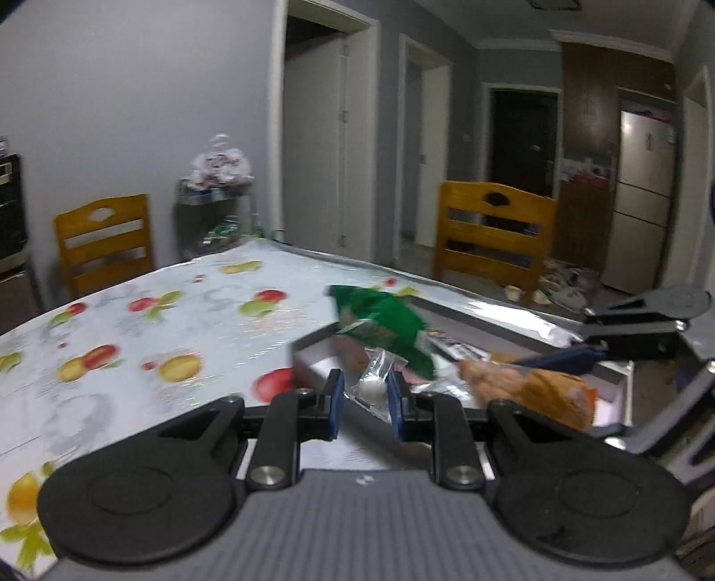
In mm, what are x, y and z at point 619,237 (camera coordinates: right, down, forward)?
(2420, -593, 2433)

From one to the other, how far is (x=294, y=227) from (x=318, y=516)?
2985mm

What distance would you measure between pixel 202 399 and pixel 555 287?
2806 mm

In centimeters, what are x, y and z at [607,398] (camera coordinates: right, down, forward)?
(25.6, 10.4, 27.0)

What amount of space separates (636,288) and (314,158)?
322.7 centimetres

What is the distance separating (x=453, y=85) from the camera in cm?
293.0

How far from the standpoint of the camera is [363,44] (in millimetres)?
1972

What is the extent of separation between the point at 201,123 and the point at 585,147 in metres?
3.379

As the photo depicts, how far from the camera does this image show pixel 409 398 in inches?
4.49

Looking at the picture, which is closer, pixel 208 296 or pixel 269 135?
pixel 208 296

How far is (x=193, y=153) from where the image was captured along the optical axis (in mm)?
1306

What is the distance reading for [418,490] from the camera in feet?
0.176

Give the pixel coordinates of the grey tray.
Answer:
[309,357]

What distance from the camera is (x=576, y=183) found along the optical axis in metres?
2.782

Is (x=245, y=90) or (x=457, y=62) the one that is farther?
(x=457, y=62)

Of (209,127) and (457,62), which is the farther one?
(457,62)

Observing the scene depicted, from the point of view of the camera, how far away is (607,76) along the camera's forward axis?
2077 mm

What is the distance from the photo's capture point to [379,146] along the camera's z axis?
7.755 ft
